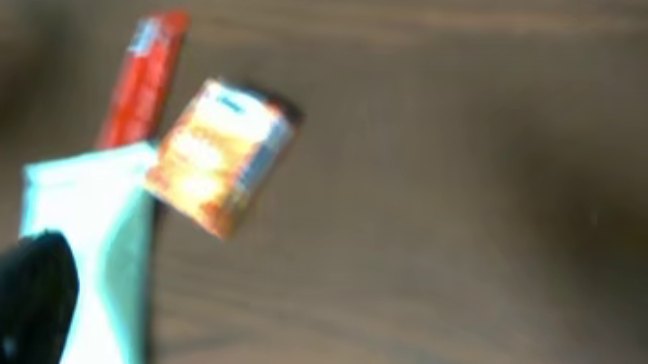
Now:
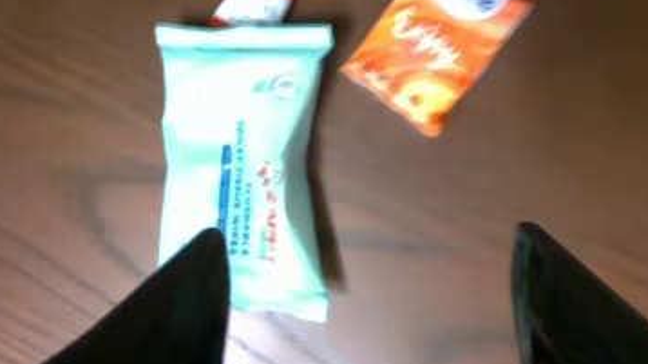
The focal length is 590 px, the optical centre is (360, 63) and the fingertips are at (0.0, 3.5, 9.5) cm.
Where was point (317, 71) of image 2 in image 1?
[142, 197]
